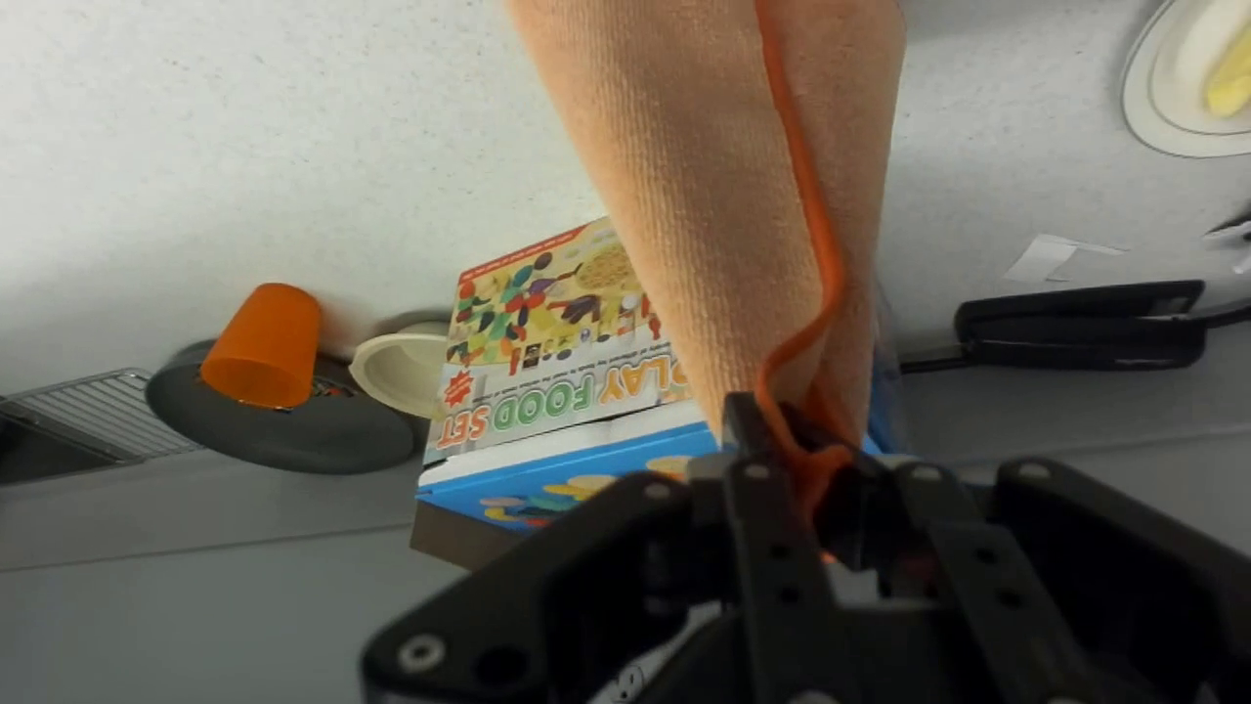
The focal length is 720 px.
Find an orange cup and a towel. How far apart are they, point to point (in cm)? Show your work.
Orange cup: at (262, 355), depth ~ 53.0 cm
Towel: at (649, 65), depth ~ 20.2 cm
Offset across the image ~ 28.8 cm
Depth offset = 53.0 - 20.2 = 32.8 cm
Total distance = sqrt(offset across the image**2 + depth offset**2) = sqrt(28.8**2 + 32.8**2) = 43.6 cm
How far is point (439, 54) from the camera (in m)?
0.394
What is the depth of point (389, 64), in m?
0.401
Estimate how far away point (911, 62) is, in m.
0.382
